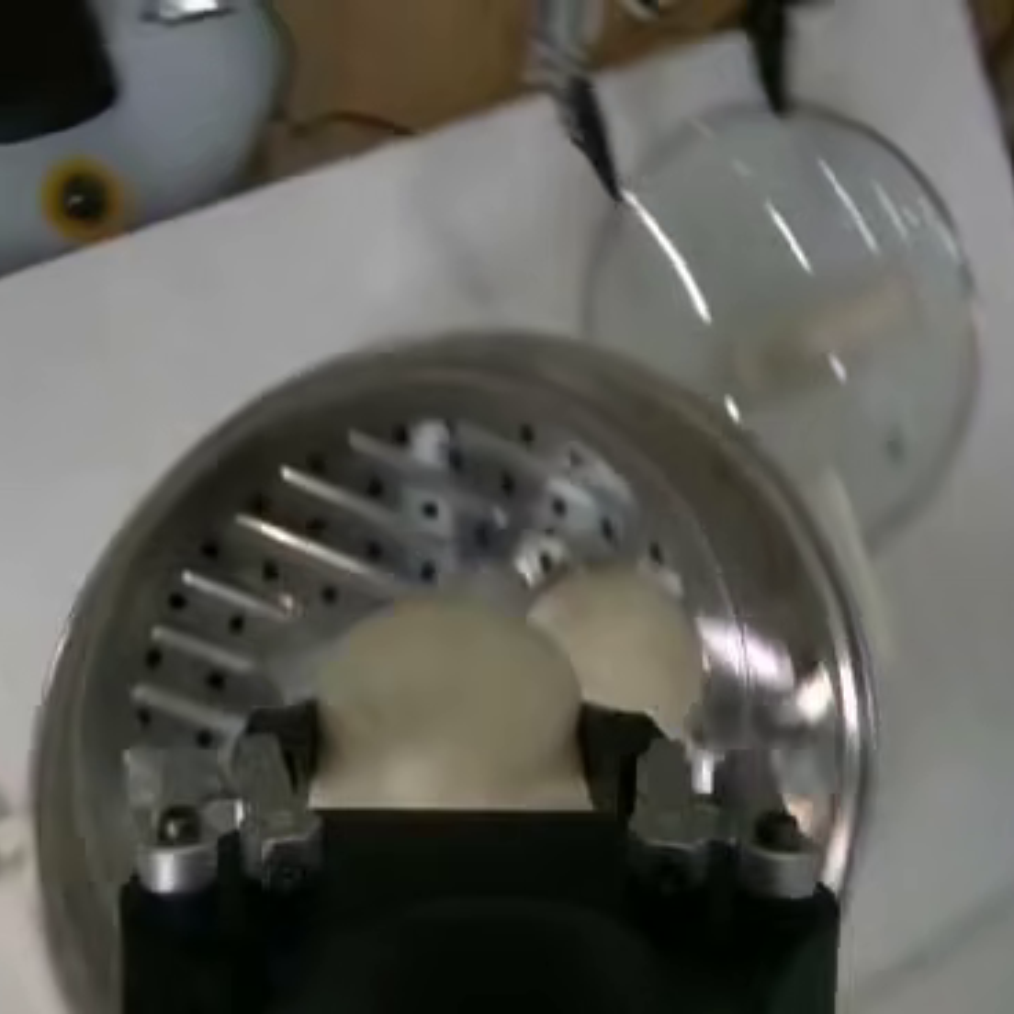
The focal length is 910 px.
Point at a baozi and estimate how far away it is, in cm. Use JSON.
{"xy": [637, 632], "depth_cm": 35.1}
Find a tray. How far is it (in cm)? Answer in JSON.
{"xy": [312, 555], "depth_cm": 34.6}
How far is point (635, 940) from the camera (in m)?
0.131
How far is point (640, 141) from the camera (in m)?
0.540
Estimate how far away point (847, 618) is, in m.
0.328
